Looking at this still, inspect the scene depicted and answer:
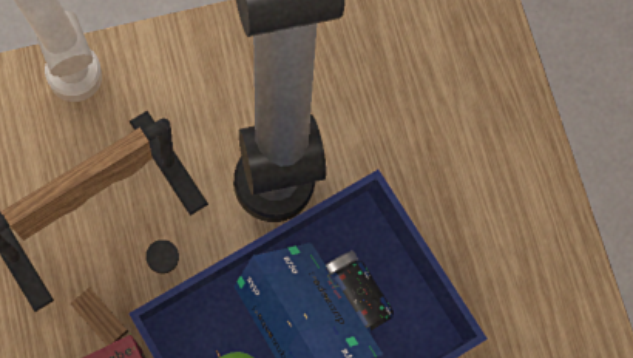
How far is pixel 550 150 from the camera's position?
4.806ft

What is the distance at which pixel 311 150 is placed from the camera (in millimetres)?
1223

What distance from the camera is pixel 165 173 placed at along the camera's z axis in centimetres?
138.4

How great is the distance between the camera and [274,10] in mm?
941

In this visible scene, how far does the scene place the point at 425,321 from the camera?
1.38m

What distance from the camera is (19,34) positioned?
2.35m

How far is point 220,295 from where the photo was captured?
1360 mm

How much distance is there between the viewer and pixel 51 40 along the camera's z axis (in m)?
1.22

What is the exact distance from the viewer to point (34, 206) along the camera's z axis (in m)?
1.17
